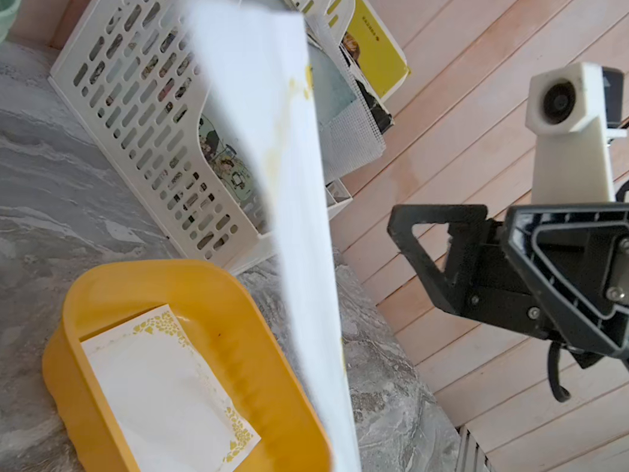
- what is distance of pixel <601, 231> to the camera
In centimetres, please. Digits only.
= 16.8
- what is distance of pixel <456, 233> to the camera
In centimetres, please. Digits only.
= 23.3
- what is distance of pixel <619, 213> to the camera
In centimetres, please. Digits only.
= 16.7
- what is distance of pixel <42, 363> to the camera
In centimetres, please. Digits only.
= 27.4
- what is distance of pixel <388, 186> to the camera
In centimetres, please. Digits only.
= 72.9
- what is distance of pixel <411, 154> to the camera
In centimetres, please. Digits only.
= 70.7
